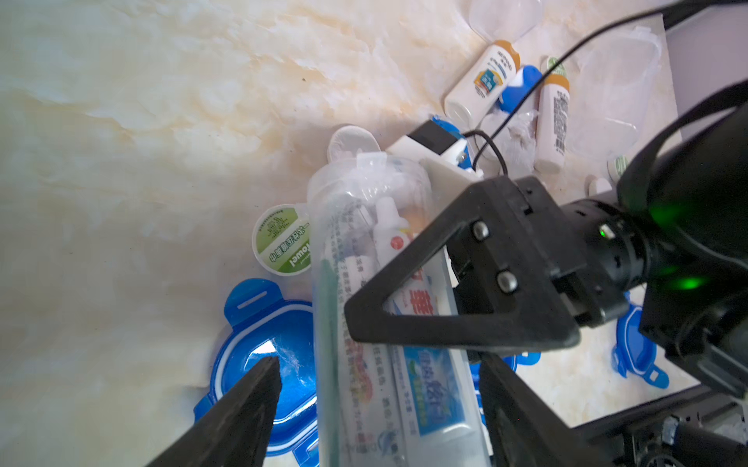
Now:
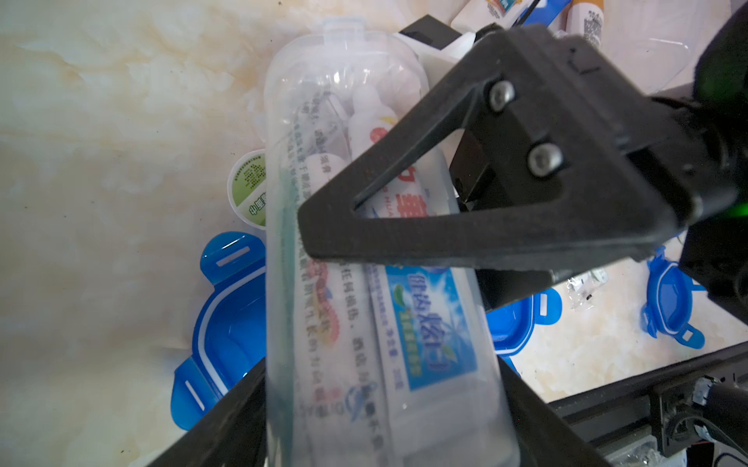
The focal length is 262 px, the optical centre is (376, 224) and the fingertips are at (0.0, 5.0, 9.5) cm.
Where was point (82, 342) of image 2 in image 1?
[106, 380]
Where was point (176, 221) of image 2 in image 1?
[203, 266]
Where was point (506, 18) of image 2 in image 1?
[490, 97]
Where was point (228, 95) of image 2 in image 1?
[256, 156]
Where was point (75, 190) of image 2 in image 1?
[116, 237]
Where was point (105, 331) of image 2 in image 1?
[129, 369]
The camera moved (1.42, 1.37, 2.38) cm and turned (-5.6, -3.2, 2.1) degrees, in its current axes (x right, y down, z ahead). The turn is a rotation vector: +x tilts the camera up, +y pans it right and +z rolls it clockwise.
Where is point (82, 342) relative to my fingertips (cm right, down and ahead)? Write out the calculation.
In image 1: (106, 380)
Lens distortion: small
Corrected for the turn = (106, 380) rotated by (5.6, 3.2, -2.1) degrees = (152, 349)
Disparity in x = 152 - 82 = 70 px
Pixels from centre = 152 - 376 = -224 px
Depth = (focal length × move right - pixels from centre × move ahead) / disparity = (262 × 1.42 - (-224) × 2.38) / 70 = (372.04 - (-533.12)) / 70 = 905.16 / 70 = 12.9 cm
Right of the camera ≈ -14.5 cm
Down from the camera ≈ 5.5 cm
From the fingertips = (right, down, depth) - fingertips = (-14.5, 5.5, 12.9) - (0.0, 5.0, 9.5) = (-14.5, 0.5, 3.4) cm
Would the fingertips close on that exact spot? no
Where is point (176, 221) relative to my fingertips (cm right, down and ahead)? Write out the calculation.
In image 1: (203, 266)
Lens distortion: small
Corrected for the turn = (203, 266) rotated by (5.6, 3.2, -2.1) degrees = (226, 245)
Disparity in x = 226 - 176 = 50 px
Pixels from centre = 226 - 376 = -150 px
Depth = (focal length × move right - pixels from centre × move ahead) / disparity = (262 × 1.42 - (-150) × 2.38) / 50 = (372.04 - (-357)) / 50 = 729.04 / 50 = 14.6 cm
Right of the camera = (x - centre x) × depth / focal length = (176 - 376) × 14.6 / 262 = -11.1 cm
Down from the camera = (y - centre y) × depth / focal length = (221 - 224) × 14.6 / 262 = -0.2 cm
From the fingertips = (right, down, depth) - fingertips = (-11.1, -0.2, 14.6) - (0.0, 5.0, 9.5) = (-11.1, -5.2, 5.1) cm
Would the fingertips close on that exact spot? no
